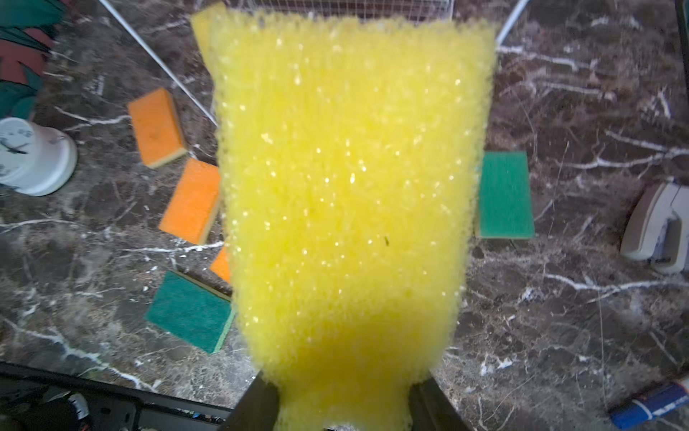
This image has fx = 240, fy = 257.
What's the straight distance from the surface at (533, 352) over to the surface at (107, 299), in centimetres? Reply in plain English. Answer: Straight-line distance, the surface at (533, 352) to the surface at (107, 299): 62.9 centimetres.
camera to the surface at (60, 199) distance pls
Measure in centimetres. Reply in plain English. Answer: In this image, the depth of the surface at (60, 199) is roughly 41.8 centimetres.
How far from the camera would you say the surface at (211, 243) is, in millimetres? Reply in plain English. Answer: The surface at (211, 243) lies at roughly 382 millimetres from the camera.
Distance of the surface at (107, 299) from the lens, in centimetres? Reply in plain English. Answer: The distance from the camera to the surface at (107, 299) is 38.1 centimetres.
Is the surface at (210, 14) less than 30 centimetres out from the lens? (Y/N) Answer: N.
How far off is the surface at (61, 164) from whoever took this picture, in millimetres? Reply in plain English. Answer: The estimated depth of the surface at (61, 164) from the camera is 409 millimetres.
